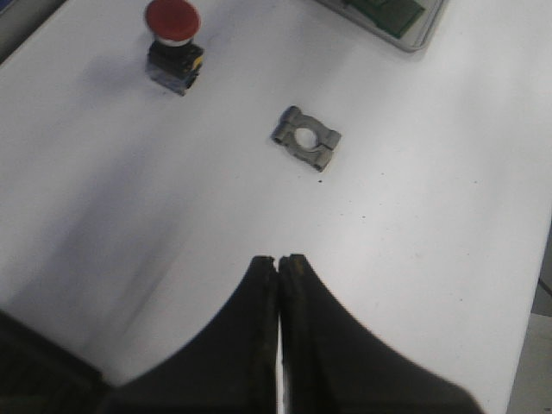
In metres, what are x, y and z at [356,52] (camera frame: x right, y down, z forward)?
(0.081, -0.138, 0.431)

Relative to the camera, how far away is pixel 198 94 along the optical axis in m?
0.374

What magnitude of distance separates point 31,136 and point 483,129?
16.16 inches

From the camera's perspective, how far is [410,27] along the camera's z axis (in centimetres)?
45.6

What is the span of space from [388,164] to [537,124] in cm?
18.5

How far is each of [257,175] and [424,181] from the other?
0.157 meters

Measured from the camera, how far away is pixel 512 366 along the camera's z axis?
347mm

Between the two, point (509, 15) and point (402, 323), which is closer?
point (402, 323)

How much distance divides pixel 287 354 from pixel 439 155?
14.01 inches

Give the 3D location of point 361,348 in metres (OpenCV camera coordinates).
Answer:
(0.014, 0.026, 0.070)

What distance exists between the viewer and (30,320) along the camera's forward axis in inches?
11.32

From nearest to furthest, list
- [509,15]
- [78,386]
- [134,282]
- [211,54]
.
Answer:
[78,386] → [134,282] → [211,54] → [509,15]

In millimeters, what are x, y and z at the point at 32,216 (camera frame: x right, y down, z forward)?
(-178, 20, 310)

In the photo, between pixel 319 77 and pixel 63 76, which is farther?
pixel 319 77

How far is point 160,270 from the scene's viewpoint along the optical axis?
1.037 ft

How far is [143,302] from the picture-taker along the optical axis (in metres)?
0.306

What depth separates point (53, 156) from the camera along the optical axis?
328mm

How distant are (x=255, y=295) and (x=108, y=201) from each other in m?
0.262

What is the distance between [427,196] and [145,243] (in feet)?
0.815

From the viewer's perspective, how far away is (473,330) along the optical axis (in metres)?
0.350

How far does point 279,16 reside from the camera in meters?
0.425

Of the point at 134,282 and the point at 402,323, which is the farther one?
the point at 402,323

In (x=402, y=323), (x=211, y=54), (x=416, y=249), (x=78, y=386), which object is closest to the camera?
(x=78, y=386)
